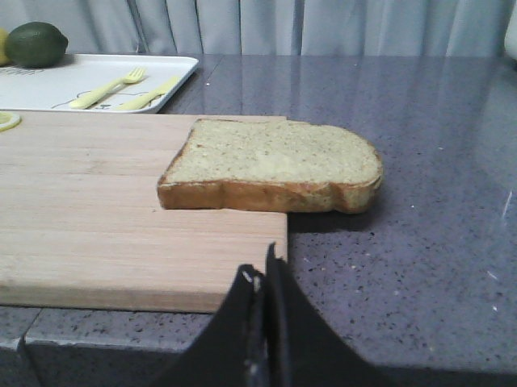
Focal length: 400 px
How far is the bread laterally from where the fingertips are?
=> The arm's lateral step to align the jaws with the bread is 0.9 cm right.
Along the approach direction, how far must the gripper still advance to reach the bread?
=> The approach-axis offset between the TCP and the bread is 15.4 cm.
